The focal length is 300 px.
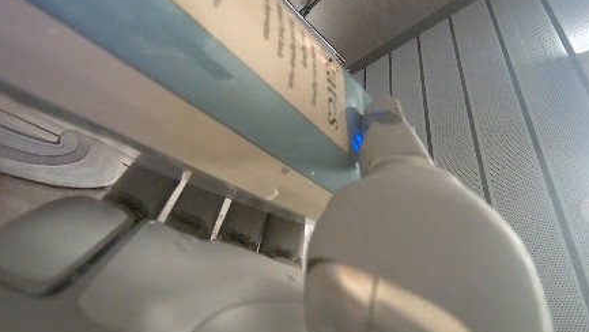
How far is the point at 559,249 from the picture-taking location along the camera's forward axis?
37.90 inches

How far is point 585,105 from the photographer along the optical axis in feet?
3.692

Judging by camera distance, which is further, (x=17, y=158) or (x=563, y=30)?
(x=563, y=30)

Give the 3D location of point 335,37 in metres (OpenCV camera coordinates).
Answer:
(0.286, -0.843, 2.172)

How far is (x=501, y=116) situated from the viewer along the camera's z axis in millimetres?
1306

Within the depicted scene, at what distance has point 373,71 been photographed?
2.062 m

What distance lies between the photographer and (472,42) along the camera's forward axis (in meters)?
1.617

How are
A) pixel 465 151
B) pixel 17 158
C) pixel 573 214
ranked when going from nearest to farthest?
pixel 17 158 → pixel 573 214 → pixel 465 151

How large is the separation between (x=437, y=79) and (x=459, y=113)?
0.279 meters

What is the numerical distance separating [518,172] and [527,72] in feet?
1.513

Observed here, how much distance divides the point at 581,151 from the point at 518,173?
0.181 meters

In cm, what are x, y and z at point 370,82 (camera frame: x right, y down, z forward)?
(49.8, -50.9, 201.8)

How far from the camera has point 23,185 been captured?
1.450 feet

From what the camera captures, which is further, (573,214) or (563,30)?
(563,30)

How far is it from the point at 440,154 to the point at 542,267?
0.560 metres

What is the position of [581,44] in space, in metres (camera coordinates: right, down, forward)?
(1.135, -0.445, 1.247)

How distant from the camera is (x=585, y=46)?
1232 millimetres

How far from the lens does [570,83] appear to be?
3.933ft

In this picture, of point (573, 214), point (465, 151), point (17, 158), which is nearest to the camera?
point (17, 158)

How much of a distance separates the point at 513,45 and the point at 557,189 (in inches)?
28.42

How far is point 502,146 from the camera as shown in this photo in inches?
48.79

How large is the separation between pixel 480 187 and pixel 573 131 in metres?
0.336

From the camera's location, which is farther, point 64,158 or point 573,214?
point 573,214
